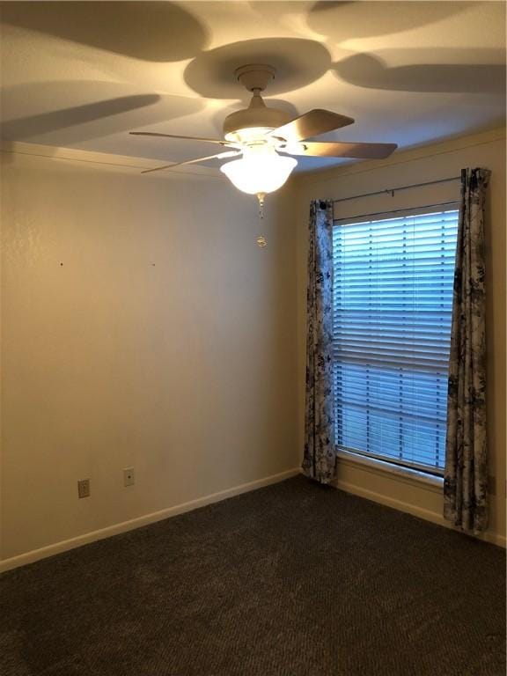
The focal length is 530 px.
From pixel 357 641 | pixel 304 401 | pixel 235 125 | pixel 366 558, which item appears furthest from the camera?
pixel 304 401

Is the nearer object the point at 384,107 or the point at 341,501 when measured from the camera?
the point at 384,107

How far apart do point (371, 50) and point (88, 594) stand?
2.84m

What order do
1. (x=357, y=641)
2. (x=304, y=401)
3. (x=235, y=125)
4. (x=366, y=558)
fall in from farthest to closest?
(x=304, y=401) → (x=366, y=558) → (x=357, y=641) → (x=235, y=125)

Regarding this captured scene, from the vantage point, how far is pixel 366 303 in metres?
3.84

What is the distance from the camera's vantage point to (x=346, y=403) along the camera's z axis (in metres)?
4.05

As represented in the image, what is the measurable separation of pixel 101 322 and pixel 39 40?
5.96 feet

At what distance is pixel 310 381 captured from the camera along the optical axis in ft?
13.5

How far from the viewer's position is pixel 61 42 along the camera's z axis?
5.89ft

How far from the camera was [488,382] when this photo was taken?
3156mm

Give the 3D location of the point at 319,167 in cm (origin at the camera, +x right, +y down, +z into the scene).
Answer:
(48, -124, 390)

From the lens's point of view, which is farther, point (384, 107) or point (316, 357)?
point (316, 357)

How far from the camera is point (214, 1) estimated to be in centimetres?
158

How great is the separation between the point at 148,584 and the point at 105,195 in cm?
228

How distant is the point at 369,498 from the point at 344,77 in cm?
287

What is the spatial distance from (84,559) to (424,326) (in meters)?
2.54

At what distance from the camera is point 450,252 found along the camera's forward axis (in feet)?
10.9

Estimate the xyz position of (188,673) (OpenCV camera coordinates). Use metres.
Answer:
(-0.27, 1.38, 2.20)

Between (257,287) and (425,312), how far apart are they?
1.27m

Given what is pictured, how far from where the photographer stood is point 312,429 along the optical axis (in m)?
4.12

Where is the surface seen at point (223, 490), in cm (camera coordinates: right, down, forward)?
(-23, 113, 396)

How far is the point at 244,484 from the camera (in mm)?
4078

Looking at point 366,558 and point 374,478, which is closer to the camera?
point 366,558
